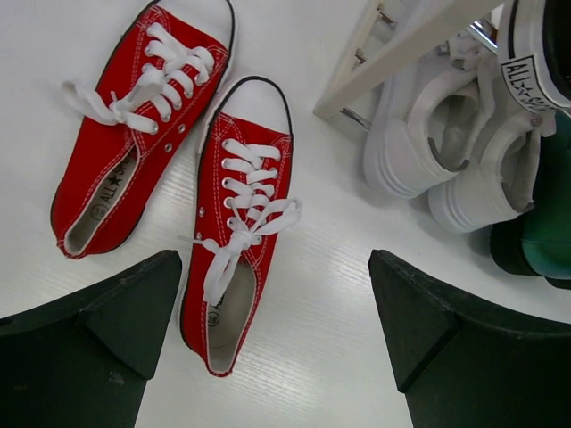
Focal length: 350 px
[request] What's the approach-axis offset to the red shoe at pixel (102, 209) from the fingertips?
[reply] Roughly 86 millimeters
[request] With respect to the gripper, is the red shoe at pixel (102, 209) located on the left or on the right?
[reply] Left
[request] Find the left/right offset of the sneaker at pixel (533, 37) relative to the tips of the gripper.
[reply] Right: 122 millimeters
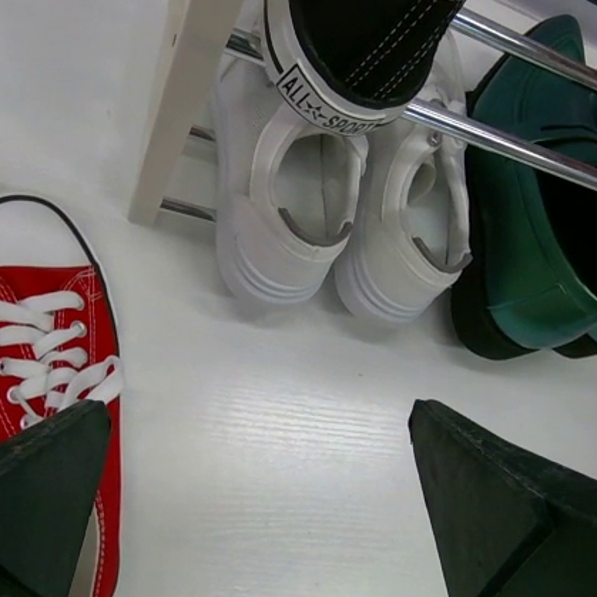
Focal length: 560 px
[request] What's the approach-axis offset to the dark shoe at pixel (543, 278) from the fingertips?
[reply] Roughly 177 millimeters
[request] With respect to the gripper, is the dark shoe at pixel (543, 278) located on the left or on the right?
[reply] Right
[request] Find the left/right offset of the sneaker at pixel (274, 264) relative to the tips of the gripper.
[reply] Right: 3 millimeters
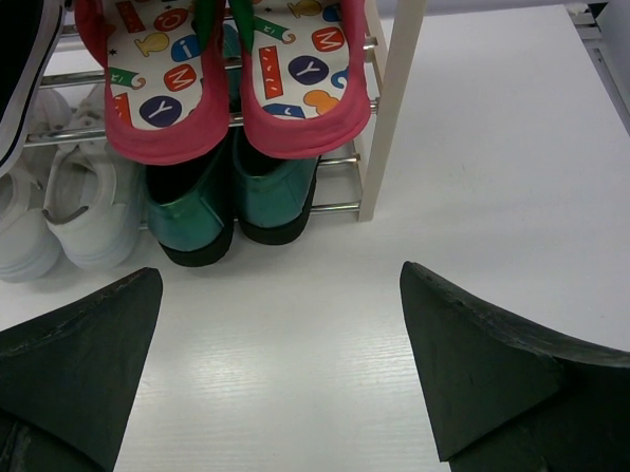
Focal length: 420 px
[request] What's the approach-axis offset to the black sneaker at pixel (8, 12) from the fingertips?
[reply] Roughly 232 millimeters
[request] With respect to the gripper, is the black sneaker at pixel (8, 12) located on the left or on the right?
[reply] Left
